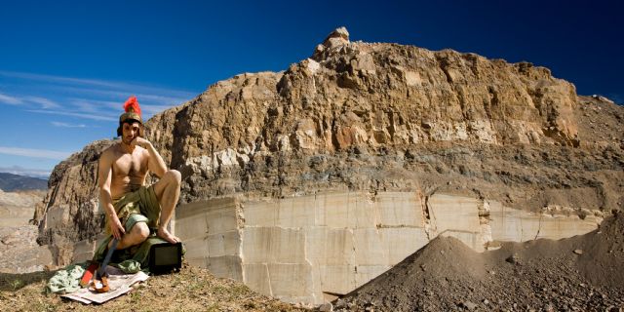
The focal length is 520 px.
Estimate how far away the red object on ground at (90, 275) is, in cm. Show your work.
Opposite edges: (95, 263), (82, 287)
Actual size ≈ 37.2 cm
Size in the image = √((95 - 82)² + (287 - 263)²) = 27 px
Distance = focal length · actual size / size in the image = 520 · 37.2 / 27 = 716.4 cm
